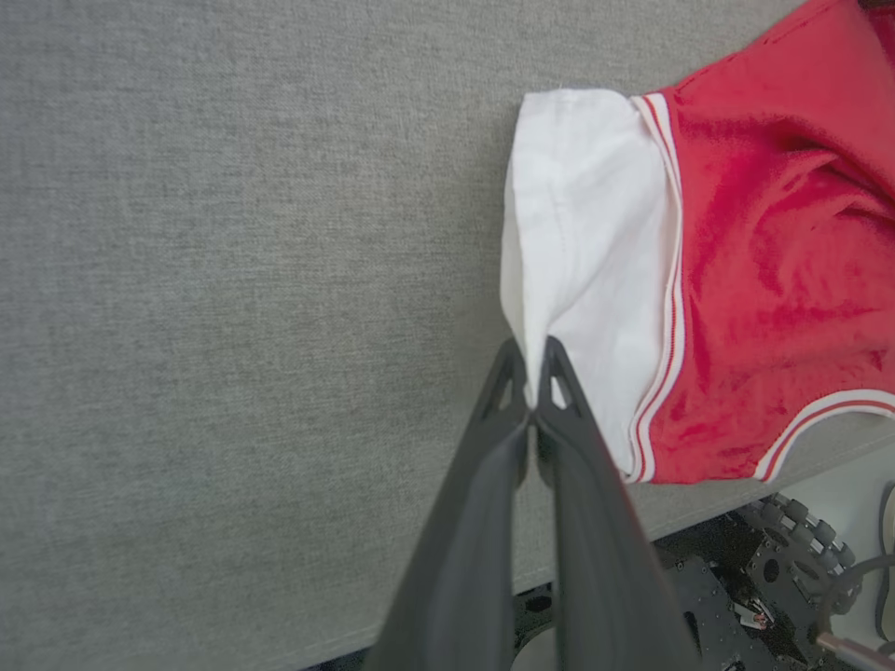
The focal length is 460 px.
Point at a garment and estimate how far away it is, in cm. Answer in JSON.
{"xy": [769, 268], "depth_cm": 22.0}
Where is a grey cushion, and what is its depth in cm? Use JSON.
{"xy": [213, 329], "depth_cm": 13.6}
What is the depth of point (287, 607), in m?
0.15
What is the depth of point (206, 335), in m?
0.14
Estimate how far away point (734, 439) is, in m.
0.21
